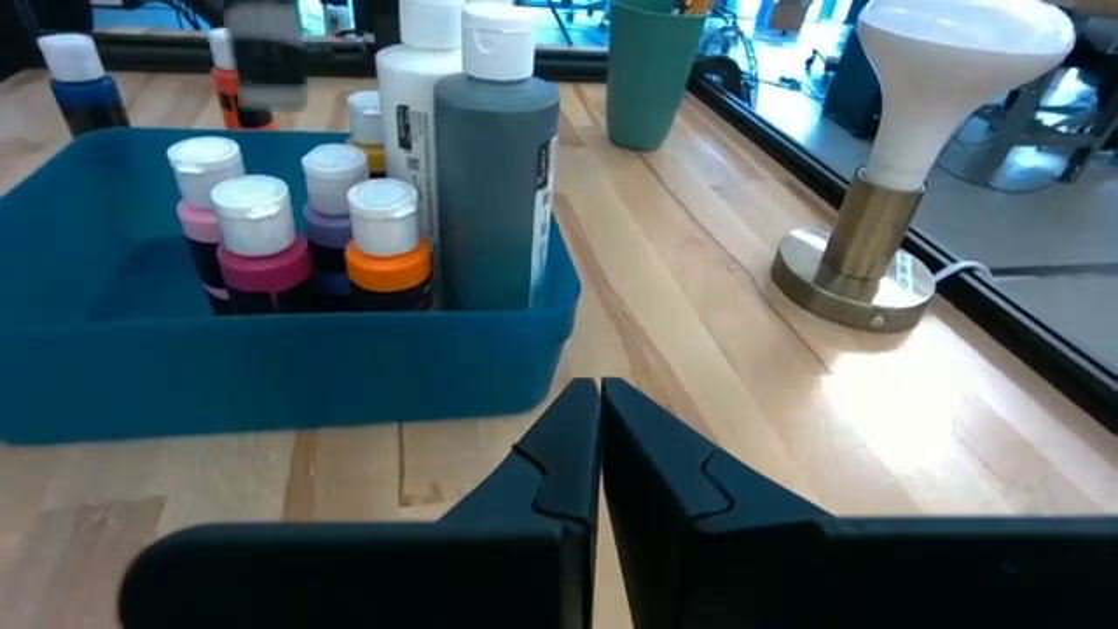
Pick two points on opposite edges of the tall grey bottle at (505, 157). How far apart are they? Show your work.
Real span ≈ 4.6 cm
Endpoints: (437, 157), (554, 157)
Apparent span = 554 - 437 = 117 px
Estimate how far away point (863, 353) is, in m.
0.330
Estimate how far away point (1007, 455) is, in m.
0.277
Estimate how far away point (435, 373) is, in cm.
23.7
